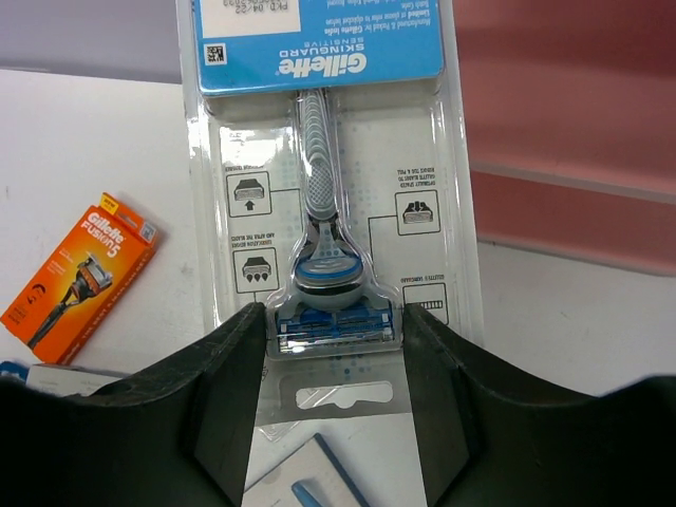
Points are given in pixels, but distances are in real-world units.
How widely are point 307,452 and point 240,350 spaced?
363mm

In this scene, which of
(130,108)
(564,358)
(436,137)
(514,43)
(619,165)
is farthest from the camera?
(130,108)

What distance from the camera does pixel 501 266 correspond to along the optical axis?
469 mm

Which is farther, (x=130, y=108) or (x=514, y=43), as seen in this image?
(x=130, y=108)

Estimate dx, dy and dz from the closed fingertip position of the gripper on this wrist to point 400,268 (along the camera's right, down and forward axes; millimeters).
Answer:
(27, -13, 5)

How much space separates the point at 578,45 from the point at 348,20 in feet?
0.863

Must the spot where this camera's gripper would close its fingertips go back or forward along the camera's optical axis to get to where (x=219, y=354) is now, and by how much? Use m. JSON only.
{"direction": "back", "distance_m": 0.059}

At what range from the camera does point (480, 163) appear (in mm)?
302

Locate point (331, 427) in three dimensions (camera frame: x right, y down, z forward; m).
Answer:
(-0.005, 0.188, 0.446)

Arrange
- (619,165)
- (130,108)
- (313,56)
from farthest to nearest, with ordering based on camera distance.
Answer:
(130,108) → (619,165) → (313,56)

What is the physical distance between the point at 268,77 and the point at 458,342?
0.104 m

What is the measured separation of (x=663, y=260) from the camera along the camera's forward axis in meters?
0.427

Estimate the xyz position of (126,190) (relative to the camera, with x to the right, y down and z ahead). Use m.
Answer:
(-0.277, -0.081, 0.546)

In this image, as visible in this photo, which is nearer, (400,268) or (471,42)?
(400,268)

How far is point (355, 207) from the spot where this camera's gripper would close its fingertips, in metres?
0.037

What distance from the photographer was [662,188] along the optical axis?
0.921ft

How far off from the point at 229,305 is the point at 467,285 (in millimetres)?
89

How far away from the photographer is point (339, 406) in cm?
14.5

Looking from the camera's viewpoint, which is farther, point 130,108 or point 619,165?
point 130,108

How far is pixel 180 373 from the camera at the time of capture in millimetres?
80

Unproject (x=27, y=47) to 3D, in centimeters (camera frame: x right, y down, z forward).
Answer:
(-43.2, -28.8, 57.7)

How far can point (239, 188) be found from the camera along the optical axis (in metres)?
0.156

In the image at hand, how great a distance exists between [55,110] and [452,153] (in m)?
0.643

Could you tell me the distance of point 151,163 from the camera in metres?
0.552

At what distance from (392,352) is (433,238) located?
0.071m

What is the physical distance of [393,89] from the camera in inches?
5.98

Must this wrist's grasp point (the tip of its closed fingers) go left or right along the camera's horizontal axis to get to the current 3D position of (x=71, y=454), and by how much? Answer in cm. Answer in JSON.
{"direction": "left", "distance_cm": 1.6}
